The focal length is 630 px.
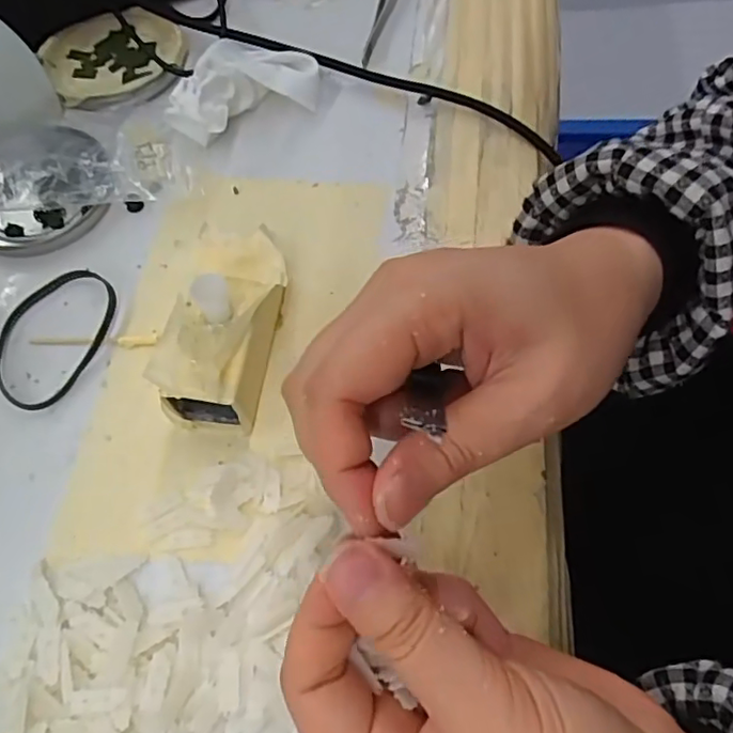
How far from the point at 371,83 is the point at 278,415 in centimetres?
20.3

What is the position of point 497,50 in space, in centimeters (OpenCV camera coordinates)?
(7.5, -18.1, 35.9)

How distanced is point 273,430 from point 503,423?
0.124 metres

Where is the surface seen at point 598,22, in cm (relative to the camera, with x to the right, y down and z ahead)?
(22.9, -33.8, 61.3)

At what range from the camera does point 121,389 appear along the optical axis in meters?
0.283

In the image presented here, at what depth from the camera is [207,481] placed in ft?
0.851

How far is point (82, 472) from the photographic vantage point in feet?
0.877

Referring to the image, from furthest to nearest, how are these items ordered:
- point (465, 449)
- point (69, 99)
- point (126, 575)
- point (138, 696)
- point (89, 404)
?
point (69, 99) > point (89, 404) > point (126, 575) > point (138, 696) > point (465, 449)

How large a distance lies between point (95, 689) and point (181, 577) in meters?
0.044

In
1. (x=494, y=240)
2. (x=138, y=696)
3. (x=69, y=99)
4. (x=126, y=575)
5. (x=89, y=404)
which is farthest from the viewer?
(x=69, y=99)

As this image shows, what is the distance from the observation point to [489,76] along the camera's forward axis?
351 millimetres

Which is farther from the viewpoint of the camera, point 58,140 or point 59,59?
point 59,59

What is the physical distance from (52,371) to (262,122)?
6.75 inches

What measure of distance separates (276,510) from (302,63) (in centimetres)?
24.9

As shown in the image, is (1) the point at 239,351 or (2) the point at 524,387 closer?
(2) the point at 524,387

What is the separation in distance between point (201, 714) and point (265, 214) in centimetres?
22.3

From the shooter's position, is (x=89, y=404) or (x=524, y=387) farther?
(x=89, y=404)

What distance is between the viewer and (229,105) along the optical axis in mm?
337

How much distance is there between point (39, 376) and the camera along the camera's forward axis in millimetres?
289

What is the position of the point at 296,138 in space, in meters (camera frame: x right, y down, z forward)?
(-0.038, -0.125, 0.347)

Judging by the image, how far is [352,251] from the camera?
1.022ft

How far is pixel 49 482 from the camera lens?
0.874 feet

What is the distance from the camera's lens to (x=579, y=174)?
9.00 inches
